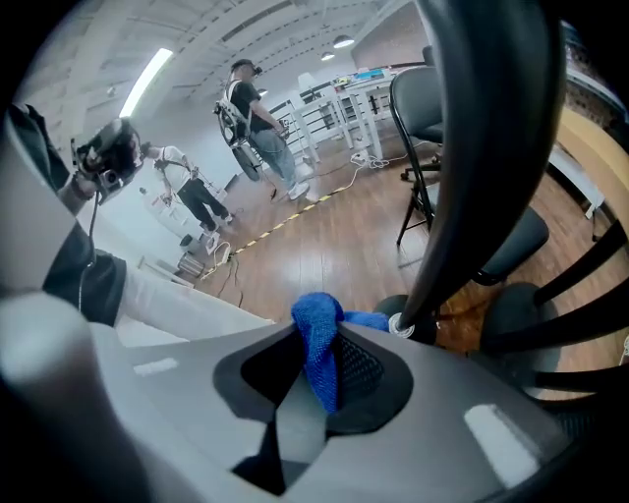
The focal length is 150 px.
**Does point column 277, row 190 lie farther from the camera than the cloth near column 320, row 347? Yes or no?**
Yes

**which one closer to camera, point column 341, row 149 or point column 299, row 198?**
Point column 299, row 198

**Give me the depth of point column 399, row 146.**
1.35 meters

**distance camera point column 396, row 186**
1.07 meters

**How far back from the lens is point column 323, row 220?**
1.22 meters

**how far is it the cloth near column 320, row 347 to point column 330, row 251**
0.95 meters

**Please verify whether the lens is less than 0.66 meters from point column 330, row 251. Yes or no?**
No

